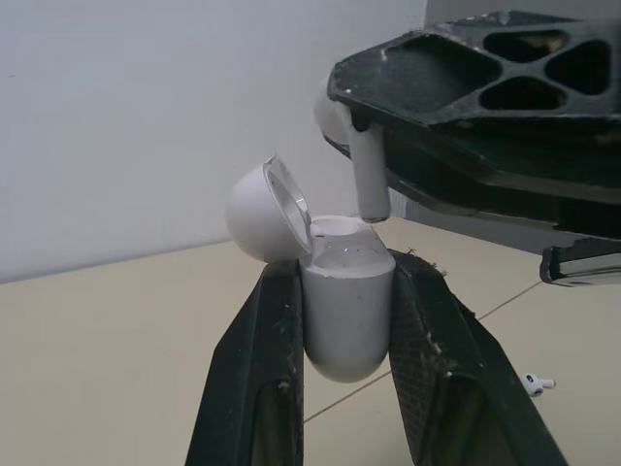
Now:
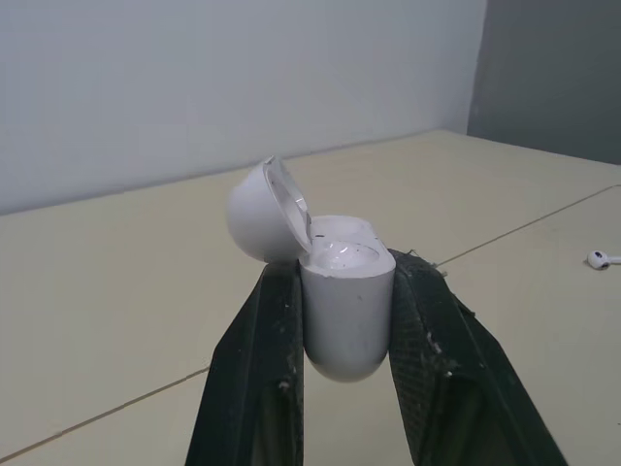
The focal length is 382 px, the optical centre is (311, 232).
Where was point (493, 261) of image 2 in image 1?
hidden
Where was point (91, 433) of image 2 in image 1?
out of view
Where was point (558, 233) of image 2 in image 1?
hidden
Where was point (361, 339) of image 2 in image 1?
moved
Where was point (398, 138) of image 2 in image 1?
hidden
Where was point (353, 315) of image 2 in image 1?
moved
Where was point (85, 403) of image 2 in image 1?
out of view
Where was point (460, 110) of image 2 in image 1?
hidden
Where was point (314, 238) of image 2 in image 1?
moved
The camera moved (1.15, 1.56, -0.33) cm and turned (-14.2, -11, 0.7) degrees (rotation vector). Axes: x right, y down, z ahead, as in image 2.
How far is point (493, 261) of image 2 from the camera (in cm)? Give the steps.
Match in image 1: hidden, so can't triangulate
Depth ≈ 34.6 cm
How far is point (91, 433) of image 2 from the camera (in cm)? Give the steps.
Match in image 1: out of view, so can't triangulate
Depth ≈ 20.3 cm
